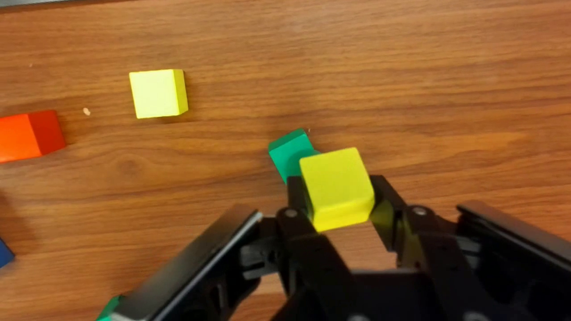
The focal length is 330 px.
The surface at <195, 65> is 0.0 inches above the work surface.
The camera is 10.0 inches above the work surface.
